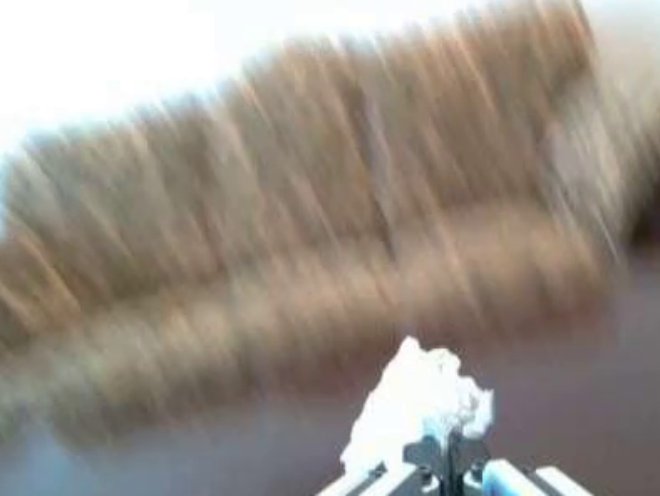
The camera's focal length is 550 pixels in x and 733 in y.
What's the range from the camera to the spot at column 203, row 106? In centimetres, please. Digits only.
190.2
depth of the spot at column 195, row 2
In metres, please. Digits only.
2.105
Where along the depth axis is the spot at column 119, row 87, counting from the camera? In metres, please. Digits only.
2.174
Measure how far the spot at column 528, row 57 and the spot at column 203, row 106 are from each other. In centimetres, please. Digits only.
106.9
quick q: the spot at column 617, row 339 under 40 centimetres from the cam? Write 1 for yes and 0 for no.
0
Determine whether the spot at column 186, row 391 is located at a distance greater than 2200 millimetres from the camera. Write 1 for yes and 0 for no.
0
